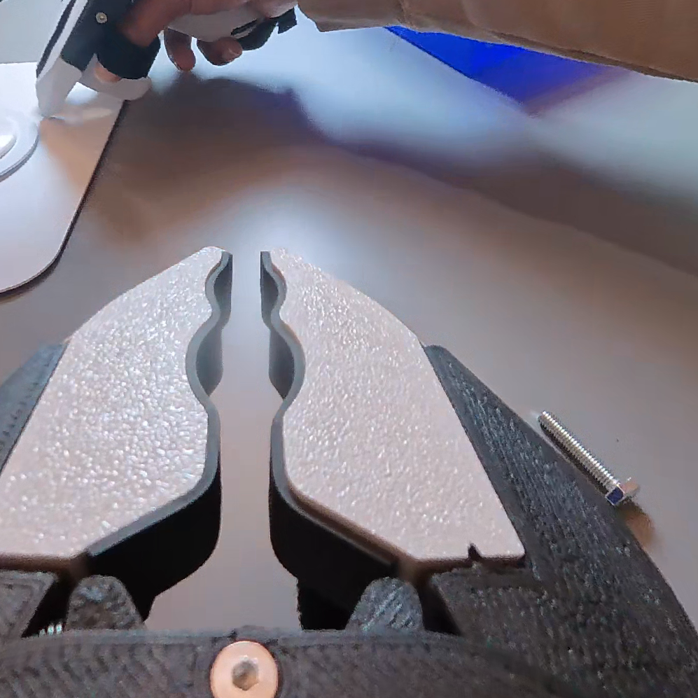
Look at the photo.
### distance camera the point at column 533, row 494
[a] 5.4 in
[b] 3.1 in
[b]

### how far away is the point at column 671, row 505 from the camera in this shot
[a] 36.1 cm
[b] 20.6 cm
[b]

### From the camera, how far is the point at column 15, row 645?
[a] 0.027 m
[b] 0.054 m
[b]

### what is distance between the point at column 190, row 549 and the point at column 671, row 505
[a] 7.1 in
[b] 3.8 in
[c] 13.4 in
[a]

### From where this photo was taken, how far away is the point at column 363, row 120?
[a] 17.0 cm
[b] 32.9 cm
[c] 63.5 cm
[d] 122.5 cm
[b]

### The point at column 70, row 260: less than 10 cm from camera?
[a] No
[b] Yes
[a]

